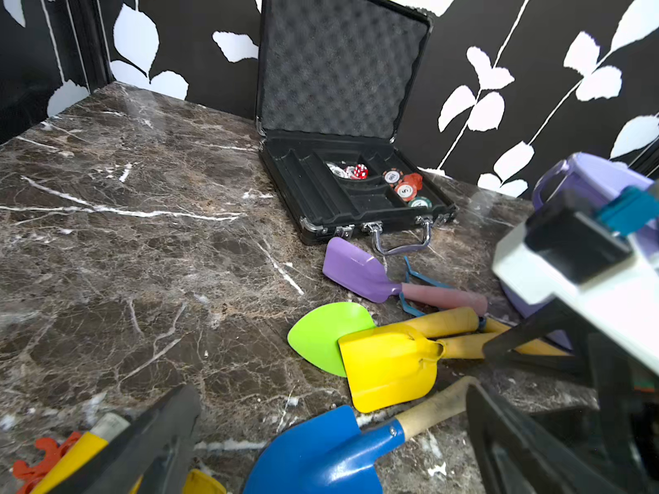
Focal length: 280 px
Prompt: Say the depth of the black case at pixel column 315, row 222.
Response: About 33.4 cm

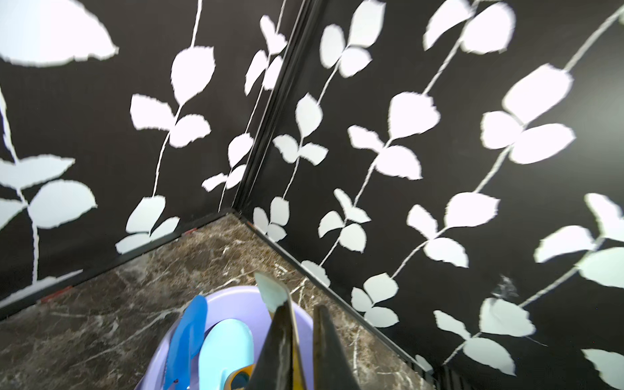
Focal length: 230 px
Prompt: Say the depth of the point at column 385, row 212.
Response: About 59.4 cm

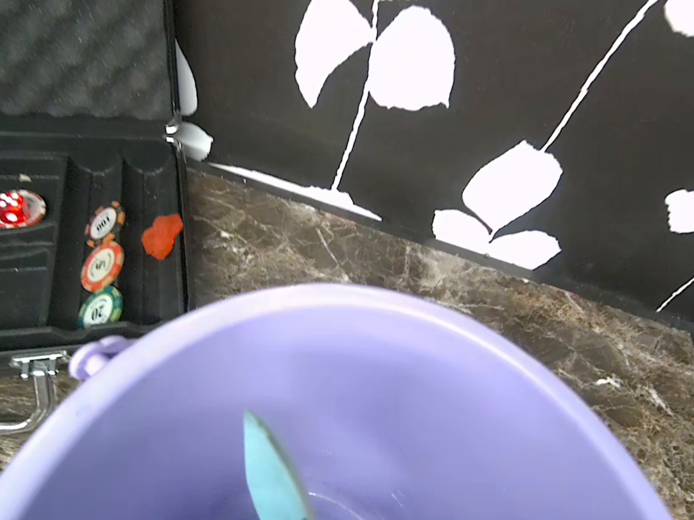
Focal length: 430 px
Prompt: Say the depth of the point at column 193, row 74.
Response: About 41.7 cm

